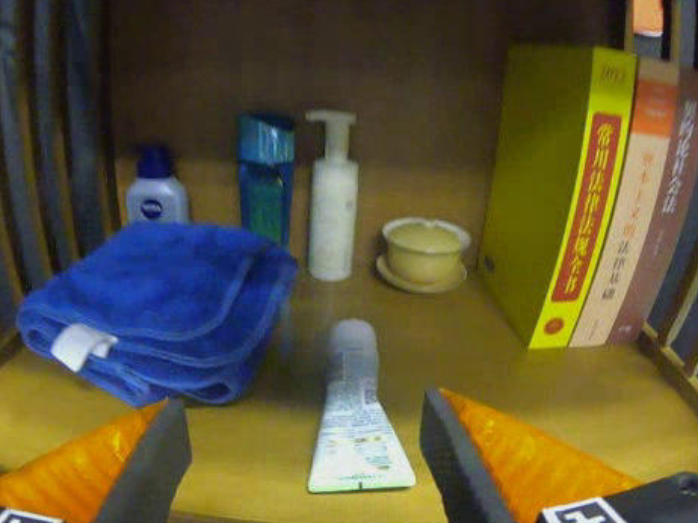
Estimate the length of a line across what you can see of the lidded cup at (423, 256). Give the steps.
True size: about 8.7 cm
Edges: (377, 251), (464, 261)
Size in the image = sqrt((464 - 377)^2 + (261 - 251)^2) = 88 px
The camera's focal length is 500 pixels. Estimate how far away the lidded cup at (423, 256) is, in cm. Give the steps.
Distance from the camera = focal length * true size / size in the image = 500 * 8.7 / 88 = 49.4 cm
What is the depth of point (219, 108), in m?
0.508
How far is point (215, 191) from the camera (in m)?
0.542
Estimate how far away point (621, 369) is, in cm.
34.3
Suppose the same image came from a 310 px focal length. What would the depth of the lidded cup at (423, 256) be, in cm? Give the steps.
Distance from the camera = focal length * true size / size in the image = 310 * 8.7 / 88 = 30.6 cm
